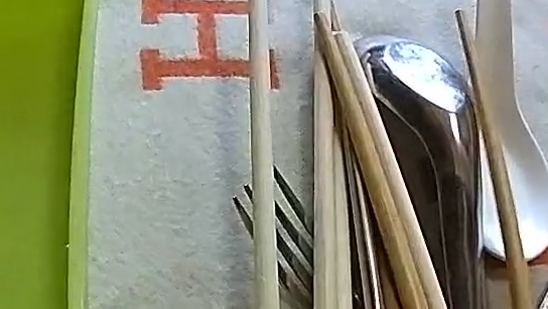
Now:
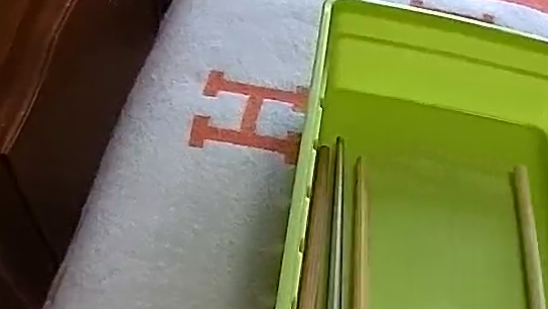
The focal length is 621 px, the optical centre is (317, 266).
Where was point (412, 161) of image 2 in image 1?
out of view
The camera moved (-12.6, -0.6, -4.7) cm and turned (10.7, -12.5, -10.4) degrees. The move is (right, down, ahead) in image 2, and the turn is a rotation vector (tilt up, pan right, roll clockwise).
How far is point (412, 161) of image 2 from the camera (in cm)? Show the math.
Same point in image 1: out of view, so can't triangulate
Depth by eye ≈ 24.9 cm
